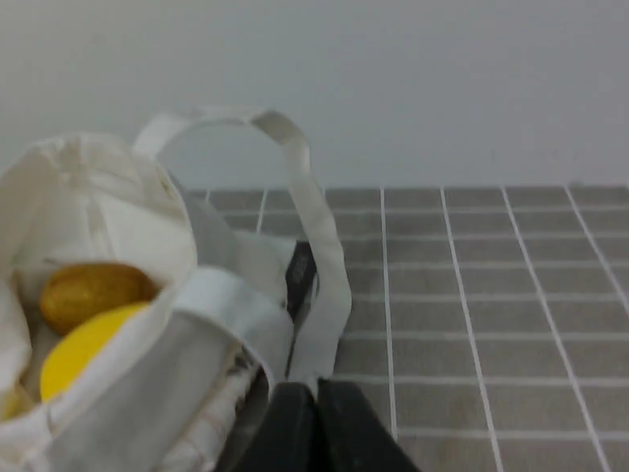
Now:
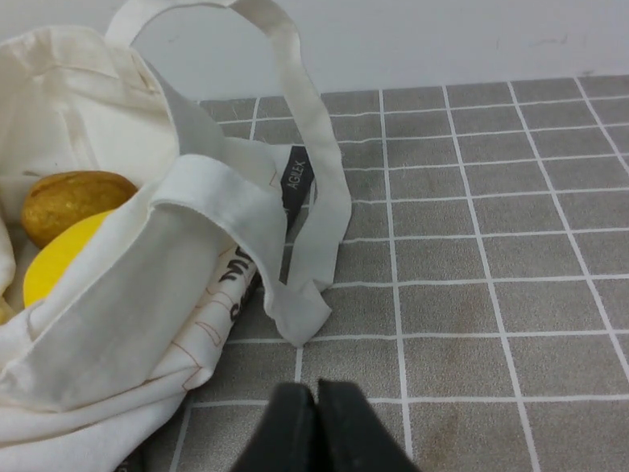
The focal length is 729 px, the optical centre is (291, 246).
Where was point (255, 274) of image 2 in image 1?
[260, 370]
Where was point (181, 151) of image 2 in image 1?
[198, 258]
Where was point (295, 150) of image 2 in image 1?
[300, 245]
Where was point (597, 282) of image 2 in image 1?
[582, 386]
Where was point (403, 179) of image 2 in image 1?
[401, 277]
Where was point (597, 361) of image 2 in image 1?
[580, 464]
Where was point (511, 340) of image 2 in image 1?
[500, 441]
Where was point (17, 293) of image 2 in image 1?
[33, 379]
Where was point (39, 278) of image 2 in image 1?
[58, 370]
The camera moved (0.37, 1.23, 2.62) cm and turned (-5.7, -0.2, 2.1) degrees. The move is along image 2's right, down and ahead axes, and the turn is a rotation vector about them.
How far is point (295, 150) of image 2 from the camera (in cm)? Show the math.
In image 1: (300, 245)
Lens distortion: small
Without the rotation = (300, 245) rotated by (5.7, 0.2, -2.1) degrees = (301, 172)
Disparity in y = 172 - 150 = 22 px
Pixels from centre = 172 - 246 = -74 px
Depth = (focal length × move down - pixels from centre × move ahead) / disparity = (729 × 1.23 - (-74) × 2.62) / 22 = (896.67 - (-193.88)) / 22 = 1090.55 / 22 = 49.6 cm
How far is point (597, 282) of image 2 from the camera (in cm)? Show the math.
In image 1: (582, 386)
Lens distortion: small
Without the rotation = (582, 386) rotated by (5.7, 0.2, -2.1) degrees = (585, 302)
Disparity in y = 302 - 282 = 20 px
Pixels from centre = 302 - 246 = 56 px
Depth = (focal length × move down - pixels from centre × move ahead) / disparity = (729 × 1.23 - 56 × 2.62) / 20 = (896.67 - 146.72) / 20 = 749.95 / 20 = 37.5 cm
